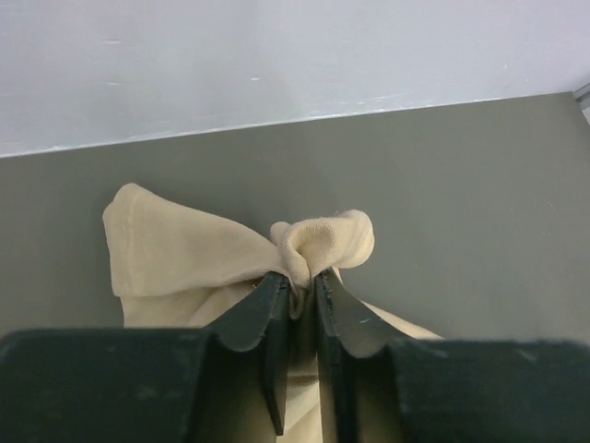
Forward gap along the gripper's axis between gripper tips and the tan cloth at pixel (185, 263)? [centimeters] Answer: 3.6
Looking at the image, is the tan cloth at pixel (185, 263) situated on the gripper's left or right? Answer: left
